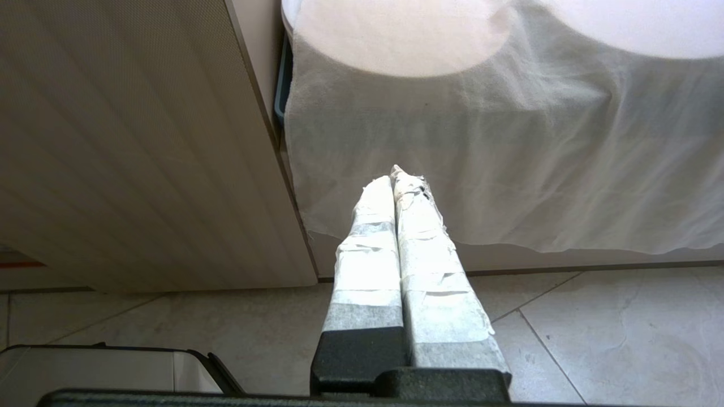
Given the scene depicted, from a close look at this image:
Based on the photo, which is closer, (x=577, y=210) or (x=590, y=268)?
(x=577, y=210)

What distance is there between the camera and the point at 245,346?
0.675m

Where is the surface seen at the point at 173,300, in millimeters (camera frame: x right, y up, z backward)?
(-380, -193, -725)

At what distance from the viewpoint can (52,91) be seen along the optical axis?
28.3 centimetres

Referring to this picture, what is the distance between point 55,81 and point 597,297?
866 mm

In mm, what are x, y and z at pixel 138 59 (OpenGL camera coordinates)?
(-164, 106, -263)

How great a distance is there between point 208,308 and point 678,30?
31.76 inches

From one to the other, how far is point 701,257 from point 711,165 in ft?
1.266

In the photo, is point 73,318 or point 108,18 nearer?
point 108,18

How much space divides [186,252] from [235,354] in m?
0.239

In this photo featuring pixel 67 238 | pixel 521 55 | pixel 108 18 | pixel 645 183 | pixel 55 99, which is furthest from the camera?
pixel 67 238

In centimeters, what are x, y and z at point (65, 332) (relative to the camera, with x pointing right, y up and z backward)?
(-57.6, -24.8, -69.6)

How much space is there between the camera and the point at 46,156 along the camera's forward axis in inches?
13.56

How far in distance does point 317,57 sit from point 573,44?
0.254 meters

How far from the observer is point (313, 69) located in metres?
0.339

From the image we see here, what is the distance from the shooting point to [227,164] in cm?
37.2

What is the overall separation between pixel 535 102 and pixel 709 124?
0.652 ft

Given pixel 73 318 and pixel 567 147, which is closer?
pixel 567 147

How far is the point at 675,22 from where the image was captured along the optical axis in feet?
1.160

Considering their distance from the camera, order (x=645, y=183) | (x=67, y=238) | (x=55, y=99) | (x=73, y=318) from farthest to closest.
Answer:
1. (x=73, y=318)
2. (x=67, y=238)
3. (x=645, y=183)
4. (x=55, y=99)

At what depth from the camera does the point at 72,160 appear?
353 mm

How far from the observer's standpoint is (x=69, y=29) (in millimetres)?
239

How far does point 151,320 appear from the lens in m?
0.704
